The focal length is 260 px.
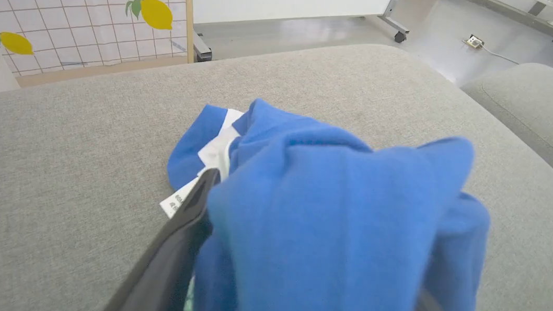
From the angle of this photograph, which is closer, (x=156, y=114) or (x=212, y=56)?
(x=156, y=114)

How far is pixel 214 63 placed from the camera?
0.33m

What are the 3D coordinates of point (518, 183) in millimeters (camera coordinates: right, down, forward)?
(297, 35, 317)

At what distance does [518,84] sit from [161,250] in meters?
0.78

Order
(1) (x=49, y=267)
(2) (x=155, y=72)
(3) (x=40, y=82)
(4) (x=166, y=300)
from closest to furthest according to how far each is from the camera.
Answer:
(4) (x=166, y=300)
(1) (x=49, y=267)
(2) (x=155, y=72)
(3) (x=40, y=82)

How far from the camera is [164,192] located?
7.50 inches

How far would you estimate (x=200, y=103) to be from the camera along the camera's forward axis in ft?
0.87

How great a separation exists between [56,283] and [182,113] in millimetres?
168

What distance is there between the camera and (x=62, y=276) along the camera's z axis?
13.9 centimetres

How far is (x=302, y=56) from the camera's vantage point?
1.310ft

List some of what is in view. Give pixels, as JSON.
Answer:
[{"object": "white tag", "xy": [176, 202]}, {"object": "garment", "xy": [336, 209]}]

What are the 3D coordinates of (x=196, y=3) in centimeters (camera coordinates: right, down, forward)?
(-27.8, -52.8, 85.7)

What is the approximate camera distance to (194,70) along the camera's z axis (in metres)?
0.31

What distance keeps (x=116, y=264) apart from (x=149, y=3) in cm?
70.9

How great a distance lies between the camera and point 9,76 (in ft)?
1.79

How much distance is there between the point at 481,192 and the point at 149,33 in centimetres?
80.6

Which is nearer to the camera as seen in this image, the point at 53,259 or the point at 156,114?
the point at 53,259

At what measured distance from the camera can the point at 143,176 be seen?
0.19 meters
